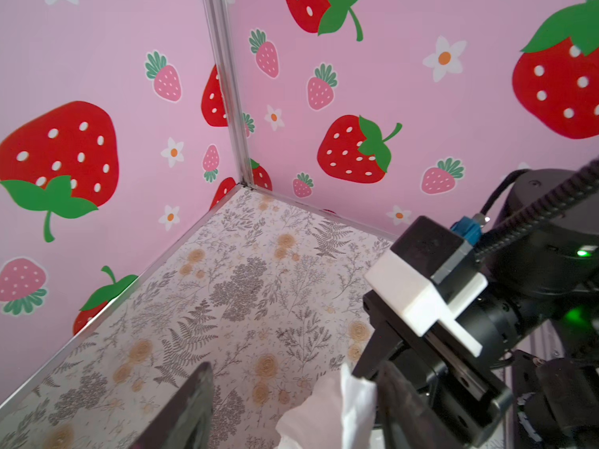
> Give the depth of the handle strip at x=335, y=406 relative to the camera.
About 8.0 cm.
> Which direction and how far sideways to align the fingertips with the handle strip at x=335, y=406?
Right 1.2 cm.
